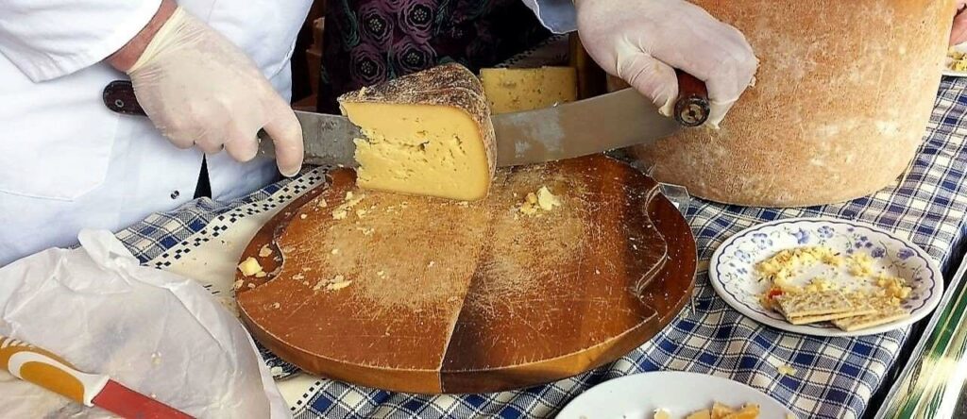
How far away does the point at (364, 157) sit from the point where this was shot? 120.0 centimetres
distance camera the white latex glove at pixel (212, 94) 109.4 centimetres
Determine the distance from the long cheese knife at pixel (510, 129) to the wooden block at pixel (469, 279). 18.3 centimetres
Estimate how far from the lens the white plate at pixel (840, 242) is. 114.1 centimetres
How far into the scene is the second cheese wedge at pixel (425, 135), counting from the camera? 118.1 centimetres
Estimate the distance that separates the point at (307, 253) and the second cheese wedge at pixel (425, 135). 15.8 centimetres
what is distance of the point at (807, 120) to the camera 113.5 centimetres
